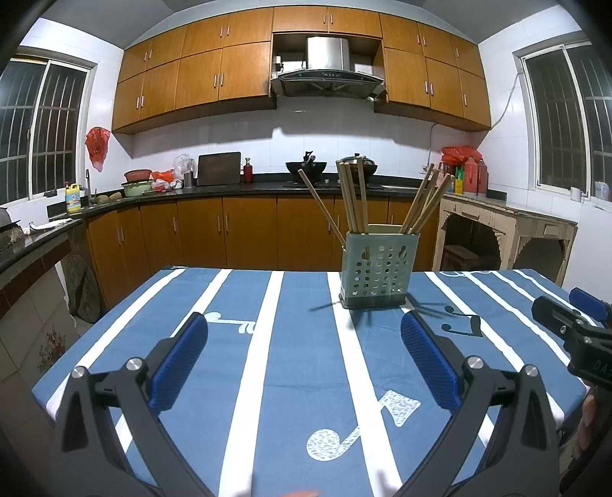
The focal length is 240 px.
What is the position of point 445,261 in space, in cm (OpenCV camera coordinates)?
(96.5, 8.2, 141.3)

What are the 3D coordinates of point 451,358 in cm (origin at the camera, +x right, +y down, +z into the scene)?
(5.7, 4.3, 7.2)

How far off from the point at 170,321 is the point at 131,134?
8.401 ft

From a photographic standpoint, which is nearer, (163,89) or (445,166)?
(163,89)

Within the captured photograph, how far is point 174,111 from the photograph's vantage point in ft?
4.875

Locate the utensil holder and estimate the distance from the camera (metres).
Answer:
(376,268), 0.390 metres

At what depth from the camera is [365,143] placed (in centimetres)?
189.0

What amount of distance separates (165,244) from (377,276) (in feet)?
5.593

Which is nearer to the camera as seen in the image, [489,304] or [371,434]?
[371,434]

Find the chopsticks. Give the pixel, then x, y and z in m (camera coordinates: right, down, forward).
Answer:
(353, 199), at (0.069, -0.071, 0.324)

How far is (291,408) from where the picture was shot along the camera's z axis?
0.696ft

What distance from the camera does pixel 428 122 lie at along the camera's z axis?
1797 mm

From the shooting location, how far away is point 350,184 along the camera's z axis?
31.1cm

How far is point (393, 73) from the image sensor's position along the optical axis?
4.484 feet

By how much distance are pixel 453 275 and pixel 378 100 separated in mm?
1744

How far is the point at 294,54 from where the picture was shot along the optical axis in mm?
1612

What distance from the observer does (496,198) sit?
5.116ft

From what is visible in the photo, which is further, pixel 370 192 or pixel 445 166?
pixel 445 166

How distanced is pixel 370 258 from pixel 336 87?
1740mm
